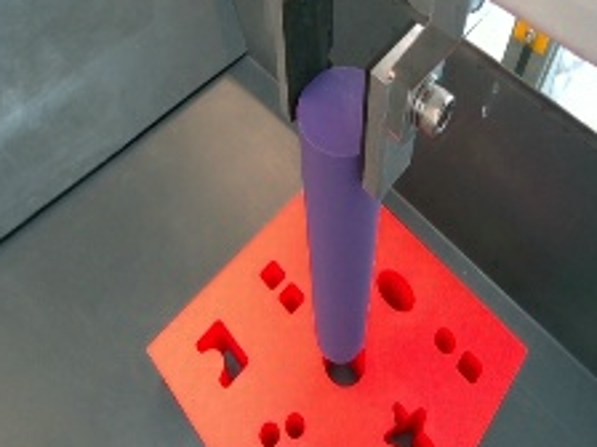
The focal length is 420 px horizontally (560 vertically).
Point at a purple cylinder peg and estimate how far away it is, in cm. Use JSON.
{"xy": [339, 214], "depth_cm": 15.8}
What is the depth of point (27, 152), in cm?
44.0
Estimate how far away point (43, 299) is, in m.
0.406
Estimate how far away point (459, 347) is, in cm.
35.1
